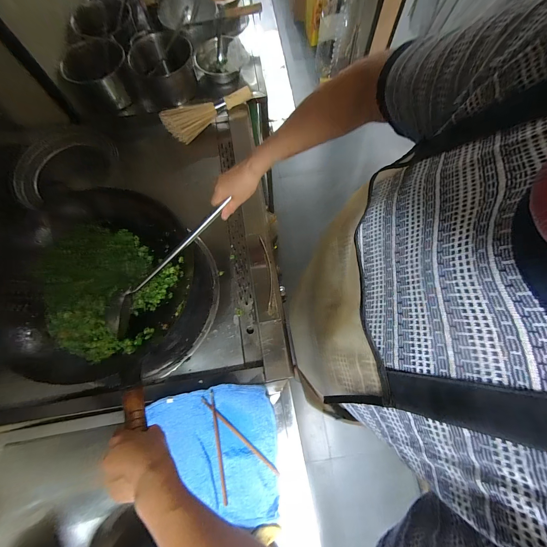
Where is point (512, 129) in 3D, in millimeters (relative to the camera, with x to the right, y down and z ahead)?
(163, -99, 180)

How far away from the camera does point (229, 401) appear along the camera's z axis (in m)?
0.59

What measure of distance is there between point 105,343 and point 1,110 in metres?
0.77

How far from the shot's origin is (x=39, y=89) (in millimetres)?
755

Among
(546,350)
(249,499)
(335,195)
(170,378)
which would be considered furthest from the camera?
(335,195)

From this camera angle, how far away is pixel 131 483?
32.4 cm

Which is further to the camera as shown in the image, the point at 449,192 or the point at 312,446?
the point at 312,446

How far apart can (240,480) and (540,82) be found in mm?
713

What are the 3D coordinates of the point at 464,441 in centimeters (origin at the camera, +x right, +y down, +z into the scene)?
(11.7, 10.3, 16.1)

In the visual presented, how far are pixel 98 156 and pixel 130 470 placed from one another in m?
0.91

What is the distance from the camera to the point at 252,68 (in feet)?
2.89

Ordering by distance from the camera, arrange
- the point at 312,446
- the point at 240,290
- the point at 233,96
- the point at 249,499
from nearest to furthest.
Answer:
the point at 249,499 → the point at 240,290 → the point at 233,96 → the point at 312,446

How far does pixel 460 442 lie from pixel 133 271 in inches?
26.77

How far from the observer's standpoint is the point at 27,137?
32.59 inches

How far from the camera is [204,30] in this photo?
0.88 metres

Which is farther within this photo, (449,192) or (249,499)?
(249,499)

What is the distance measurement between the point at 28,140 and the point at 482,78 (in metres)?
1.16

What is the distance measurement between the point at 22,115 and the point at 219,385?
3.171ft

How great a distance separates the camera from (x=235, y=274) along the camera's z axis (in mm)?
746

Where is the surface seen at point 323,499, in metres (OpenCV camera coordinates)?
(0.217, 0.976, 1.139)

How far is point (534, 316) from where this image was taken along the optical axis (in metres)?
0.14

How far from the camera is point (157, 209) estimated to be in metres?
0.62

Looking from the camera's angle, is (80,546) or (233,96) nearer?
(80,546)
